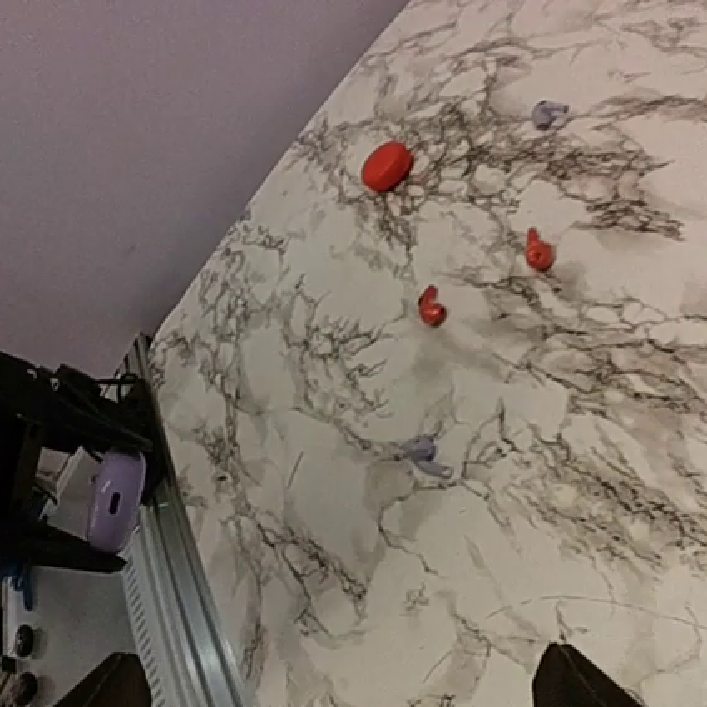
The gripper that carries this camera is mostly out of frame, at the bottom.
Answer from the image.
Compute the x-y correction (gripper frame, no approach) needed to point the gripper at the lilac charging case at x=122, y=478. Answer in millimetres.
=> 90 millimetres to the left, then 42 millimetres down
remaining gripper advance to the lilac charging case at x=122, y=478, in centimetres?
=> 12.7 centimetres
